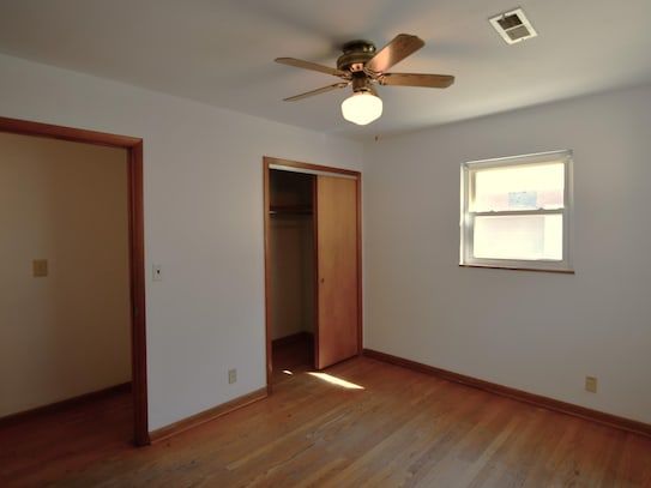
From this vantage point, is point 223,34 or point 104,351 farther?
point 104,351

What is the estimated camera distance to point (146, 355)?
103 inches

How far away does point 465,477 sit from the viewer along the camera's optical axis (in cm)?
217

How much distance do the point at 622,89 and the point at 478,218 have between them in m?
1.39

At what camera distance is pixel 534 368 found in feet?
9.86

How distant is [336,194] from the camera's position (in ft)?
12.9

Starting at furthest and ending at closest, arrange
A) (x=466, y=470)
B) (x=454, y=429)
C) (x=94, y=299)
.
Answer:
(x=94, y=299)
(x=454, y=429)
(x=466, y=470)

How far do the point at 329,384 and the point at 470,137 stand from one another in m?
2.64

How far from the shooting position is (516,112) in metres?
3.02

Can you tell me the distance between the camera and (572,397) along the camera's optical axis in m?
2.80

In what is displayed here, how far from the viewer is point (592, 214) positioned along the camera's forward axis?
2.66 m

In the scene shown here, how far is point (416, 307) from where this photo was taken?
379 cm

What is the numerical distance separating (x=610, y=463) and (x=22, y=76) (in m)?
4.13

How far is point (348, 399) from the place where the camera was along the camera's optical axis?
3.22 m

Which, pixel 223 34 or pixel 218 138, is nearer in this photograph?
pixel 223 34

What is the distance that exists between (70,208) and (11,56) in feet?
4.52

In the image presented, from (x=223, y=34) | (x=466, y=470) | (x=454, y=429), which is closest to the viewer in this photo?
(x=223, y=34)

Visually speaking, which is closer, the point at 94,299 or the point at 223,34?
the point at 223,34

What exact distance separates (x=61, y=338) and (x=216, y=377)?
4.39 feet

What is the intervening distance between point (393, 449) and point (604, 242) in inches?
82.7

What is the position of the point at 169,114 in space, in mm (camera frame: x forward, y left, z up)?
(2713, 1101, 920)

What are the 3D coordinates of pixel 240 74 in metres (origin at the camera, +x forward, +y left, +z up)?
(2.32, 0.52, 1.04)

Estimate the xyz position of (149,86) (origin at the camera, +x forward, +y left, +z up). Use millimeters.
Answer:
(2558, 1171, 1050)
